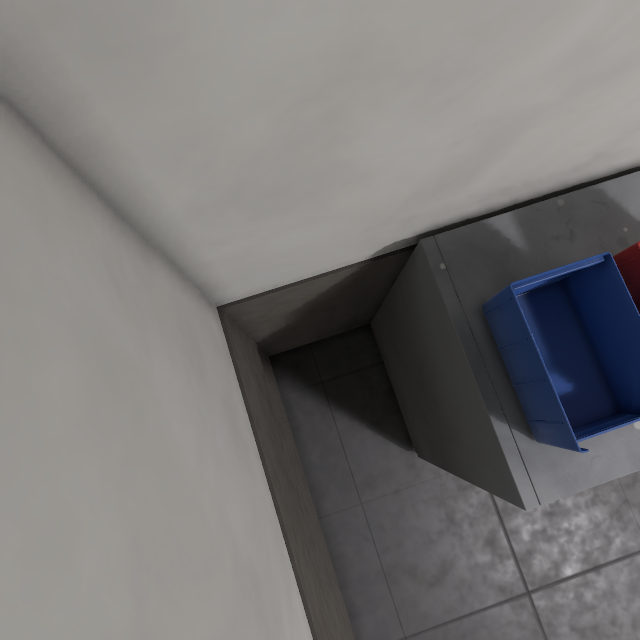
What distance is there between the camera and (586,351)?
72.2cm

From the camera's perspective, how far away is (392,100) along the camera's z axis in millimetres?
385

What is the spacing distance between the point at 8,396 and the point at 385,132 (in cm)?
37.1

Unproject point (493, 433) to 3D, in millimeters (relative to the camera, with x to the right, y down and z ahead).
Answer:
(270, 177, 711)

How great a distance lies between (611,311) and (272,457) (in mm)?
601

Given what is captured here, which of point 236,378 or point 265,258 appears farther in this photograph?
point 236,378

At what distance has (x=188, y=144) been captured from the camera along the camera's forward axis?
355 millimetres

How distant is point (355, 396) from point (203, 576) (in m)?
1.186

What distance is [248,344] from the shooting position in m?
1.044

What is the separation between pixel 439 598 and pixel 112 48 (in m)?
1.583

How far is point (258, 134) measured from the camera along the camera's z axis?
1.216ft

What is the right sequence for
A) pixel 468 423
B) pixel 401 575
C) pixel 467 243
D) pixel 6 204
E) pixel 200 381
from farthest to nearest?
pixel 401 575 → pixel 468 423 → pixel 467 243 → pixel 200 381 → pixel 6 204

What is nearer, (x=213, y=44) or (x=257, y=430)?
(x=213, y=44)

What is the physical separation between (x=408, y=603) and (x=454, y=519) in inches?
11.17

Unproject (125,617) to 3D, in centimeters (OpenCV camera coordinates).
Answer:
(-9.3, 14.2, 21.9)

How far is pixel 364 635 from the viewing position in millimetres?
1369

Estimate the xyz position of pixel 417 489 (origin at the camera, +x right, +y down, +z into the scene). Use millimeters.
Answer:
(309, 537, 1447)

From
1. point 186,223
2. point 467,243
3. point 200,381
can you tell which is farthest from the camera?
point 467,243

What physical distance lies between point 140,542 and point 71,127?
0.263 meters

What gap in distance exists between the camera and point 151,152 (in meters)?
0.350

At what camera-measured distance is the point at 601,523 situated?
1.428 metres

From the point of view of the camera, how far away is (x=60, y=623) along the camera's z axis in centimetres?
17.4

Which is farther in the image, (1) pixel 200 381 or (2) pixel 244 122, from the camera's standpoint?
(1) pixel 200 381
